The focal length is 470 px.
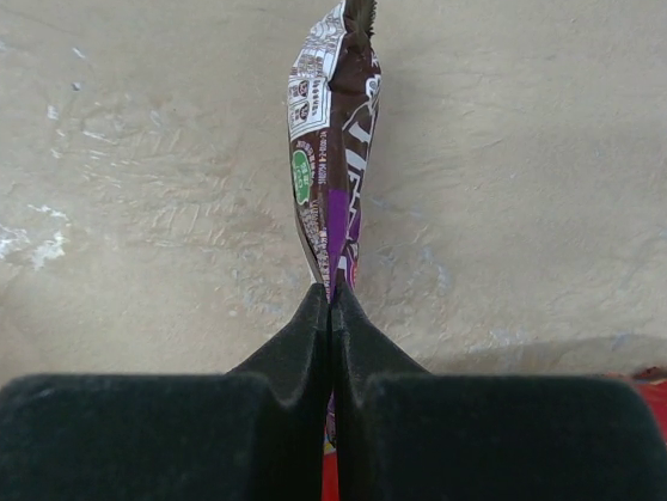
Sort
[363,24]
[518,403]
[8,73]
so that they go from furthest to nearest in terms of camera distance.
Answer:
1. [8,73]
2. [363,24]
3. [518,403]

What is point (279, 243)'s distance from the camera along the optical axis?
19.5cm

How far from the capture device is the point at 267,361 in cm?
8.7

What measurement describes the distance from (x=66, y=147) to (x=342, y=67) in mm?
122

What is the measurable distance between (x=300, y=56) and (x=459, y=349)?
136 millimetres

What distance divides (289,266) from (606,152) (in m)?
0.147

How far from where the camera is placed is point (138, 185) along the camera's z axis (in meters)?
0.188

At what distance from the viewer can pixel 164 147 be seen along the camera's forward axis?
0.188 m

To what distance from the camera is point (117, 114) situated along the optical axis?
0.610ft

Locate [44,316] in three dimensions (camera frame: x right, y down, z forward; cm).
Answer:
(-11.7, 2.7, 18.9)

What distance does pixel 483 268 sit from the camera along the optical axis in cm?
20.2

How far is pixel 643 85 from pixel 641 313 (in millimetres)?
101

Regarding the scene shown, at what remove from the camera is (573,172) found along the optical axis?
0.203 metres

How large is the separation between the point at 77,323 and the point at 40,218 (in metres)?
0.045

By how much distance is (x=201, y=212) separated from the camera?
19.1 centimetres

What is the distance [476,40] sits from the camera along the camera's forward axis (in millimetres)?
196

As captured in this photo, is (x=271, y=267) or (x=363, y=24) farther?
(x=271, y=267)

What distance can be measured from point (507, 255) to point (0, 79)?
0.717 feet

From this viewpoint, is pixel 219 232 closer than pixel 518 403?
No

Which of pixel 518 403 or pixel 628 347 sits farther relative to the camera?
pixel 628 347

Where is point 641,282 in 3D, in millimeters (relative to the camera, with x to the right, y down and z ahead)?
(138, 15, 209)

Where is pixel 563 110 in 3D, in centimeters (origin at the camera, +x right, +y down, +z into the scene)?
(10.0, -6.1, 20.1)

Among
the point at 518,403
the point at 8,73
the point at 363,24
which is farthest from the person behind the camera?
the point at 8,73
